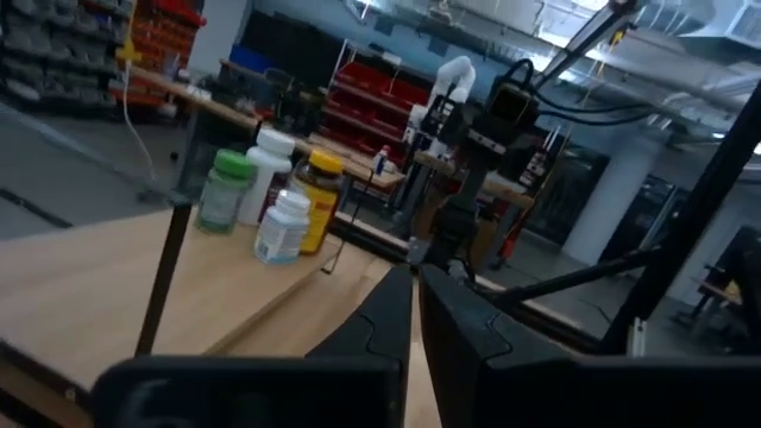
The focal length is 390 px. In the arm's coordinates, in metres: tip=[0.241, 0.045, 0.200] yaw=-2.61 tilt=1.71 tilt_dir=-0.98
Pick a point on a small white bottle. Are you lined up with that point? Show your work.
Small white bottle: at (283, 227)
Going straight down, the gripper lands: below the image
Gap right in the image ≈ -0.091 m
Gap up in the image ≈ 0.330 m
Image right, in the arm's axes = (cos(yaw), sin(yaw)) = (cos(-2.61), sin(-2.61)) = (-0.862, -0.507)
Image up, in the arm's axes = (-sin(yaw), cos(yaw)) = (0.507, -0.862)
Move = gap right * image right + gap up * image up = -0.091 * (-0.862, -0.507) + 0.330 * (0.507, -0.862) = (0.246, -0.238) m
Target = tip + move = (0.241, 0.045) + (0.246, -0.238) = (0.487, -0.193) m
Length of the move = sqrt(0.246^2 + (-0.238)^2) = 0.342 m
Lined up (within 0.02 m)? 0.342 >= 0.02, so no
